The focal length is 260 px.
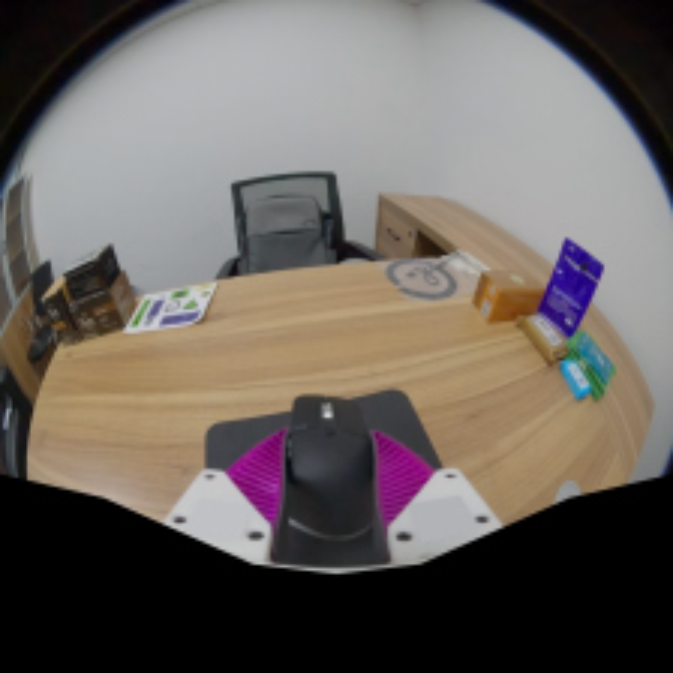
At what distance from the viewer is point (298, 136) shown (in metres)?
1.164

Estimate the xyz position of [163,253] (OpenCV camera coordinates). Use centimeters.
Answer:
(-114.4, -53.9, 139.6)

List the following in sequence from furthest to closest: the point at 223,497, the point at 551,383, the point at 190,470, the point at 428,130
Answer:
1. the point at 428,130
2. the point at 551,383
3. the point at 190,470
4. the point at 223,497

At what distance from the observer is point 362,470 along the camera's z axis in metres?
0.124

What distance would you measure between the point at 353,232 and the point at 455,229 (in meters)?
0.904

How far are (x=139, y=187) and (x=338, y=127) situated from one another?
4.160 ft

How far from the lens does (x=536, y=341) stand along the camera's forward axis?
0.386 metres

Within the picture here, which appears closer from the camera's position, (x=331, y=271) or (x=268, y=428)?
(x=268, y=428)

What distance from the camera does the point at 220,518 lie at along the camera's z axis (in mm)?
66

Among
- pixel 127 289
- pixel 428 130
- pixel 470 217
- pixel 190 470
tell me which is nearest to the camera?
pixel 190 470

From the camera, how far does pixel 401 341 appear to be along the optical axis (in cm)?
40.2

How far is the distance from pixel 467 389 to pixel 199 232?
1.649 m

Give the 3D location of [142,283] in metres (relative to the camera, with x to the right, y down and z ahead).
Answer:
(-1.388, -0.368, 1.467)

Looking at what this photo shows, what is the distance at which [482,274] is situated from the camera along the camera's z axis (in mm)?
436

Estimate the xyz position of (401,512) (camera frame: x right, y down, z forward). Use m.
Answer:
(0.023, 0.063, 0.076)

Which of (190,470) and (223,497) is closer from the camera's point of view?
(223,497)

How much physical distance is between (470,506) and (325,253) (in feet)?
2.990

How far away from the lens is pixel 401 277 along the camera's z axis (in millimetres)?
547

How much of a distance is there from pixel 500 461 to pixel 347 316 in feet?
1.071

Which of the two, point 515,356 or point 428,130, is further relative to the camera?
point 428,130

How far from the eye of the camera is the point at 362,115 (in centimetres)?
113.0

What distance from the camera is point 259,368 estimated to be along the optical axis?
0.355m

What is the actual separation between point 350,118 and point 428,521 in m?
1.704
